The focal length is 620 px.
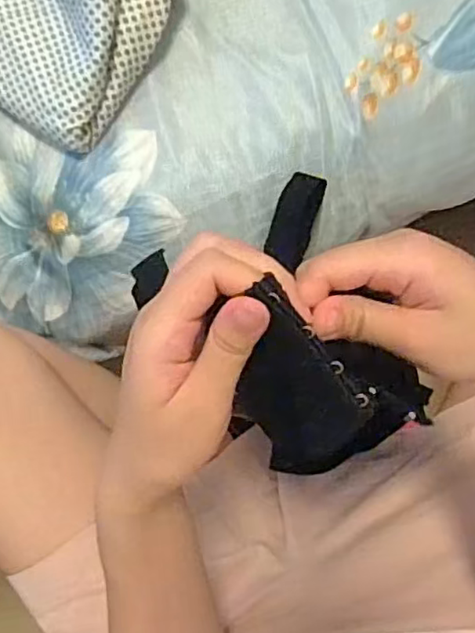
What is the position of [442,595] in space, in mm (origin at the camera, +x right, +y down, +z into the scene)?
(132, 183, 413)

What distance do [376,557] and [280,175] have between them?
291 millimetres

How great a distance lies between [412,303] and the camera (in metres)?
0.272

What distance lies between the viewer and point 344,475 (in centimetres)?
49.6

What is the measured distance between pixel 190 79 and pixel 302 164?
0.361 feet

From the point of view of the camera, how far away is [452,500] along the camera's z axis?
0.451 m

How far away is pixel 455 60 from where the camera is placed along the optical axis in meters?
0.484

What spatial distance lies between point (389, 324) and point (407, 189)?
0.284 m

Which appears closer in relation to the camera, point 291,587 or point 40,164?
point 291,587

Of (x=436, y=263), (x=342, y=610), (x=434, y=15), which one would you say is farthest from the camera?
(x=434, y=15)

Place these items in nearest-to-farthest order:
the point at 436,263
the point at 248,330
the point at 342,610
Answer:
1. the point at 248,330
2. the point at 436,263
3. the point at 342,610

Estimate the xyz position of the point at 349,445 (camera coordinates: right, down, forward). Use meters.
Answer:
(0.087, 0.102, 0.495)

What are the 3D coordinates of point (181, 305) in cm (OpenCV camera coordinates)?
(-2.2, -0.4, 24.0)

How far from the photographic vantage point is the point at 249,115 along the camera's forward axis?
1.606ft

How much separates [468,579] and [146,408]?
286 millimetres

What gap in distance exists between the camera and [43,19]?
0.469 meters

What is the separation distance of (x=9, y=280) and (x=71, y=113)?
145 mm

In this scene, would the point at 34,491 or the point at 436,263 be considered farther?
the point at 34,491

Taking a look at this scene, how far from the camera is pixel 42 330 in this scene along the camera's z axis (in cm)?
52.7

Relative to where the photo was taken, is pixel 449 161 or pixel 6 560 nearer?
pixel 6 560

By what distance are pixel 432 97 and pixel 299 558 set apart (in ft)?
1.169

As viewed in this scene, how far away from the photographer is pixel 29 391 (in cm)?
43.5

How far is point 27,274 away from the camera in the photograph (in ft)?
1.660
